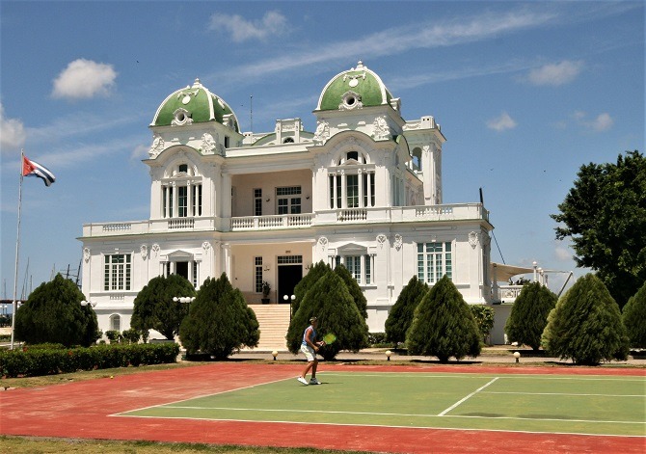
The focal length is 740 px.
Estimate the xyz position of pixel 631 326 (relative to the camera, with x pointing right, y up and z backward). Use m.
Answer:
(15.37, -4.96, -37.06)

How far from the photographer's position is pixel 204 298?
36.4 m

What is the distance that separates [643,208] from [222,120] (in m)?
30.0

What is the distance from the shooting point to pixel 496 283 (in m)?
51.1

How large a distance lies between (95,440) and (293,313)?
25880 millimetres

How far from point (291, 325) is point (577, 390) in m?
16.2

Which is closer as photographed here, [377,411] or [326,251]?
[377,411]

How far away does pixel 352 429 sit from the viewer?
46.9 feet

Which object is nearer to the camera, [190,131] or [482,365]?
[482,365]

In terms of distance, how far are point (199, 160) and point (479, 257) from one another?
21143 millimetres

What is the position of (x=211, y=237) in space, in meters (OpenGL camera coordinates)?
(-7.84, -0.75, -52.25)

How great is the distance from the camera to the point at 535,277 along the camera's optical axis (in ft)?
158

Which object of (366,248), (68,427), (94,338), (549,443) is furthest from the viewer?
(366,248)

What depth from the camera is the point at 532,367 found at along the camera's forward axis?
2936 centimetres

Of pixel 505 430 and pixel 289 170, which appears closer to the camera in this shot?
pixel 505 430

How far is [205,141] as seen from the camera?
5362 centimetres

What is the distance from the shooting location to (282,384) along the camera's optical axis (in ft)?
78.0

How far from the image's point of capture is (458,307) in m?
32.2

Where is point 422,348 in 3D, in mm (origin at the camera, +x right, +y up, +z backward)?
(4346, -5291, -32344)

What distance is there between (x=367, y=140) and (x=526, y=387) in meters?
29.8

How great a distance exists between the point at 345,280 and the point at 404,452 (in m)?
30.5

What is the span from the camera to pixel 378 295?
4794cm

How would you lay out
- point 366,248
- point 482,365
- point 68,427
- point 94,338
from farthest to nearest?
point 366,248, point 94,338, point 482,365, point 68,427
